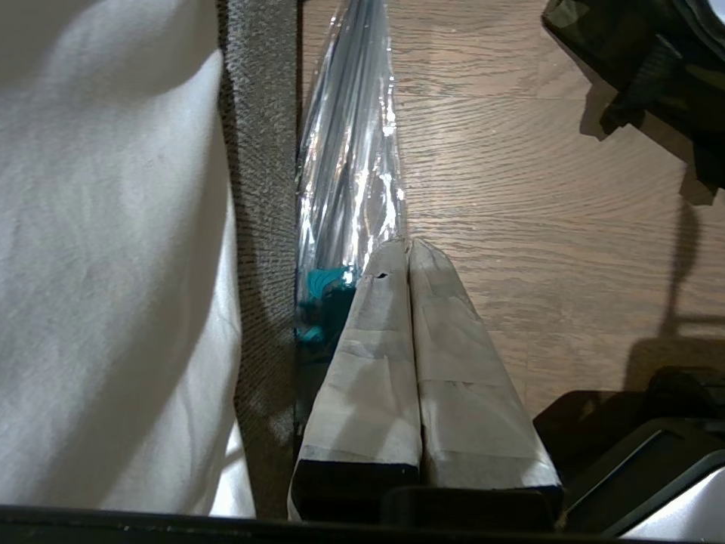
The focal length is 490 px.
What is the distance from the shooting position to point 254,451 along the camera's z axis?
27.9cm

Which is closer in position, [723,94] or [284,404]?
[284,404]

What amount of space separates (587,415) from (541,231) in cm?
22.3

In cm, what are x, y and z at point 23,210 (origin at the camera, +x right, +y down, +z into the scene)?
(-7.1, -1.3, 10.2)

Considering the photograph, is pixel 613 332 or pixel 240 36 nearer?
pixel 240 36

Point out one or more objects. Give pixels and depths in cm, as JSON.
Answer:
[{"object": "bag", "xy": [669, 82], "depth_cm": 45.6}]

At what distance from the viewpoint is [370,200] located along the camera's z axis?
50.2cm

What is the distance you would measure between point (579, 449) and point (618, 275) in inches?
8.25

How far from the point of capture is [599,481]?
1.245 feet

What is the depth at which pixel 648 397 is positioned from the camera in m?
0.549

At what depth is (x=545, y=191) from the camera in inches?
21.82

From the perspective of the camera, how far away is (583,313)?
563mm

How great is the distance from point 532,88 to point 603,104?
8.1cm

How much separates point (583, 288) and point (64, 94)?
0.553 meters

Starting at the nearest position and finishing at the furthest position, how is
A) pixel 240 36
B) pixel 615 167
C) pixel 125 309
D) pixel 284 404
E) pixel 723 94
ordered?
pixel 125 309 < pixel 240 36 < pixel 284 404 < pixel 723 94 < pixel 615 167

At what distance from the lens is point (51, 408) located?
4.00 inches

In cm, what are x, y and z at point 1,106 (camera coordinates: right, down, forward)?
(-7.4, -3.4, 9.9)

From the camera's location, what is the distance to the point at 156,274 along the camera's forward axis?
14.9 cm
